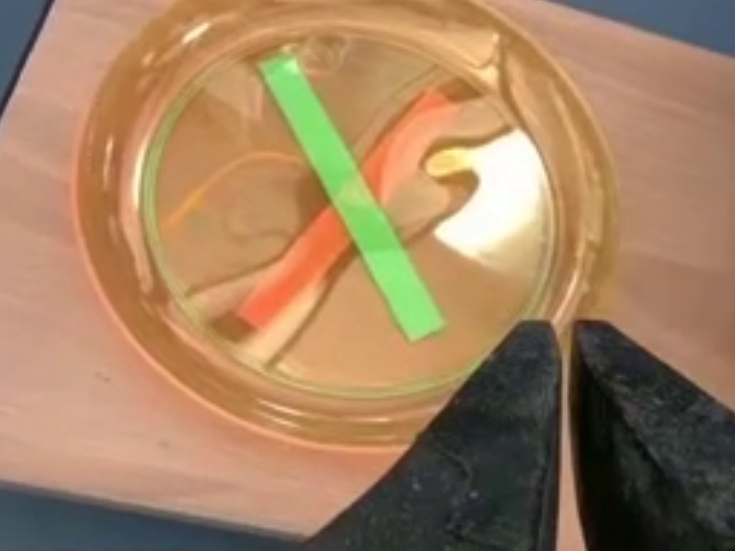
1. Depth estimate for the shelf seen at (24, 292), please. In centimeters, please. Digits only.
26.1
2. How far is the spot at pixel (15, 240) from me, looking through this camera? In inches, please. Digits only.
10.5
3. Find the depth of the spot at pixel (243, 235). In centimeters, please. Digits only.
27.5
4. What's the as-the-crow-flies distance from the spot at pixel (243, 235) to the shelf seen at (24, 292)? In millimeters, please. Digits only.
59
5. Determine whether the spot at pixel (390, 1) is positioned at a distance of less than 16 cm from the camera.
no
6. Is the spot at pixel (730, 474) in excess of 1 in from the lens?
yes
